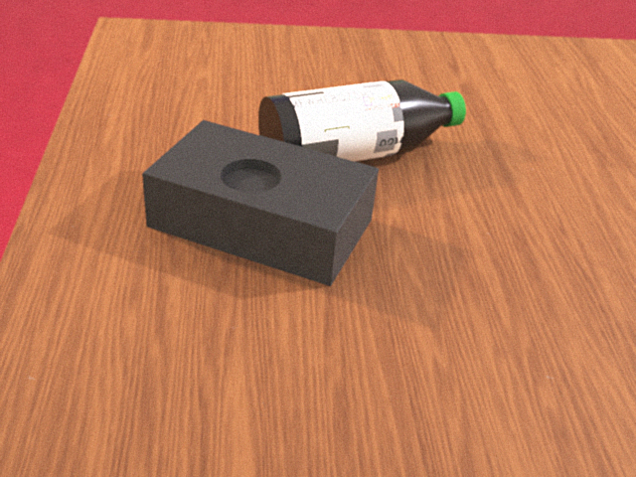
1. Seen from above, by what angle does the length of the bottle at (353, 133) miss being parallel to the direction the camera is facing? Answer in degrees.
64°.
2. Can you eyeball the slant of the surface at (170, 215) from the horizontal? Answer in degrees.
90°.
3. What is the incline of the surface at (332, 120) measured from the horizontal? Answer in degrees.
50°.
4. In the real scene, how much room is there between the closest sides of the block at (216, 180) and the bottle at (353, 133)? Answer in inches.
0.2 inches.
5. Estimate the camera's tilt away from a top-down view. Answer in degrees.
52°.
